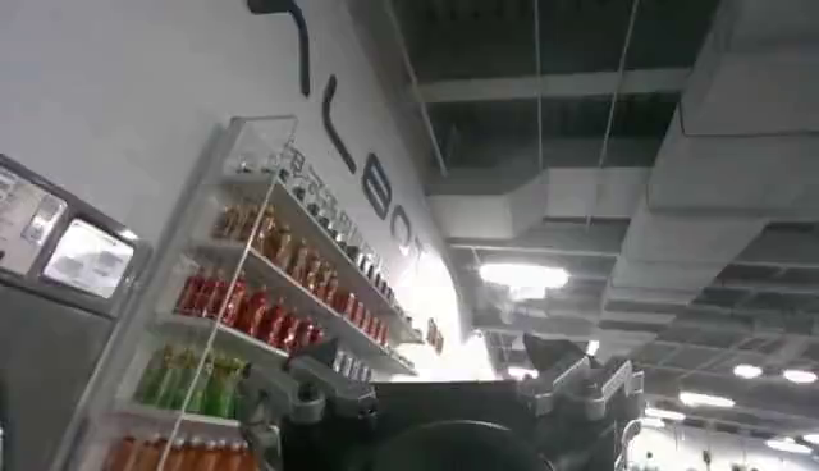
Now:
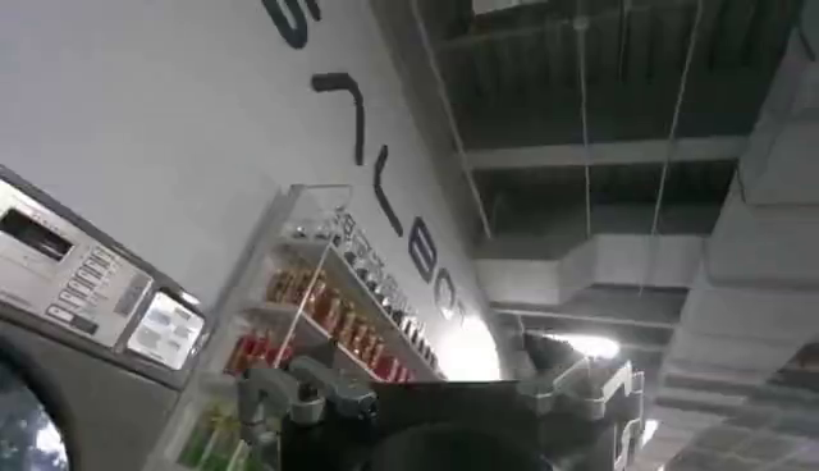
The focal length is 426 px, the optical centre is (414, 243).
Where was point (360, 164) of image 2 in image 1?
[307, 95]
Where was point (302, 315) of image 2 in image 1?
[251, 251]
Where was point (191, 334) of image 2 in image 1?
[119, 263]
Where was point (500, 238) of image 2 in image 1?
[455, 174]
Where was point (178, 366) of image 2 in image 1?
[108, 294]
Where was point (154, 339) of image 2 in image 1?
[75, 267]
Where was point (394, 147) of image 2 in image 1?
[343, 77]
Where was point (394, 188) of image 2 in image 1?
[345, 122]
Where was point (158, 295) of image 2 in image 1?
[74, 221]
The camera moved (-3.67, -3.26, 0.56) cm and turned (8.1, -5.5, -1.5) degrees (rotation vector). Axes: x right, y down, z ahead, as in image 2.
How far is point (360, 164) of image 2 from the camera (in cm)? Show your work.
In image 1: (307, 95)
Lens distortion: small
Without the rotation = (307, 95) rotated by (-8.1, 5.5, 1.5) degrees = (356, 160)
Shift in x = 356 − 360 = -4 px, too small to triangulate
Depth by eye ≈ 273.9 cm
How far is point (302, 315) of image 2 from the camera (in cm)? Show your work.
In image 1: (251, 251)
Lens distortion: small
Without the rotation = (251, 251) rotated by (-8.1, 5.5, 1.5) degrees = (294, 307)
Shift in x = 294 − 302 = -8 px, too small to triangulate
Depth by eye ≈ 171.0 cm
